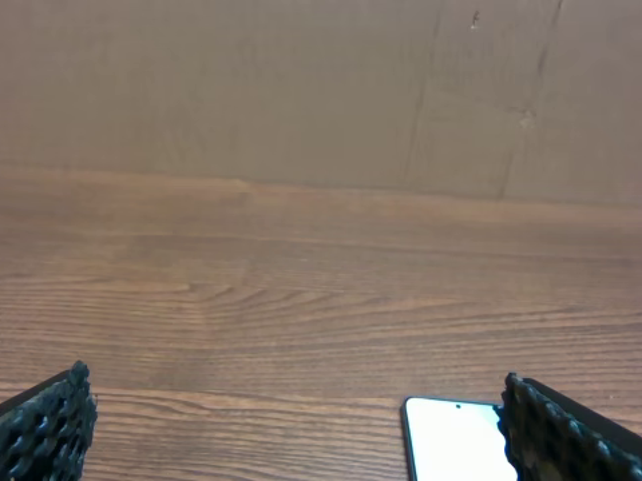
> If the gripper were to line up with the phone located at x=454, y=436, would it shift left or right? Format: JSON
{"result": "right"}
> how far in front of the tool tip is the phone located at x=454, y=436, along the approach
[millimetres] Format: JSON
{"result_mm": 126}
